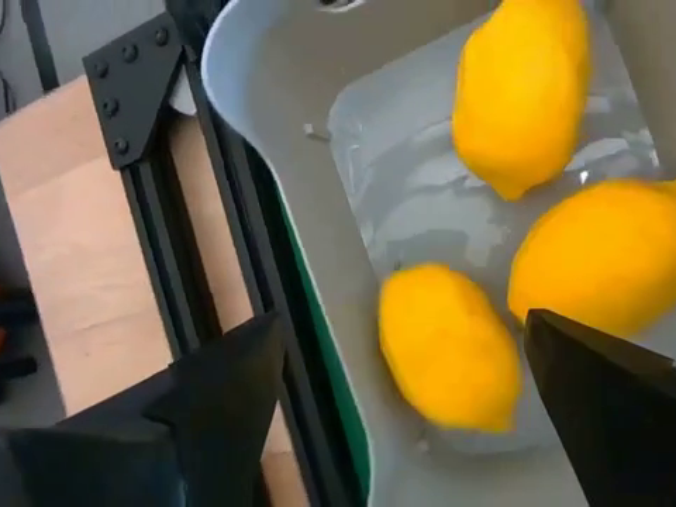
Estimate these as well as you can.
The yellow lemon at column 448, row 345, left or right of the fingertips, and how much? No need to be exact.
2 centimeters to the right.
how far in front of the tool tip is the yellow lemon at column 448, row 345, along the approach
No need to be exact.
4 centimeters.
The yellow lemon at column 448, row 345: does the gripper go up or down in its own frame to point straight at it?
Down.
